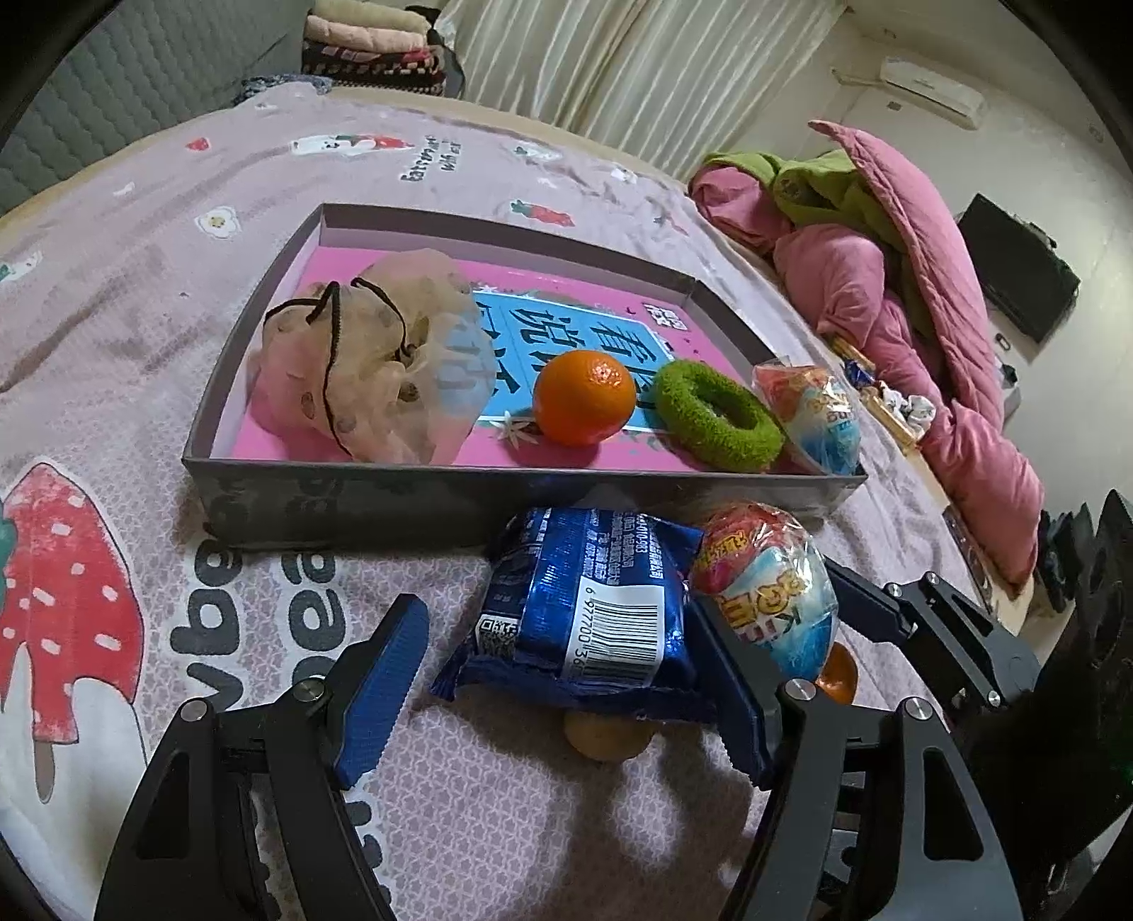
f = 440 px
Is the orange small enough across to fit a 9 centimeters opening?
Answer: Yes.
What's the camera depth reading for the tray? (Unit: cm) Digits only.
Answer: 9.6
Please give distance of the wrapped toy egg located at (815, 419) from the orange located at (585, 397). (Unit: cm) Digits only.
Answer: 13.5
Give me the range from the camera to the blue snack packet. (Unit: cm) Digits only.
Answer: 9.6
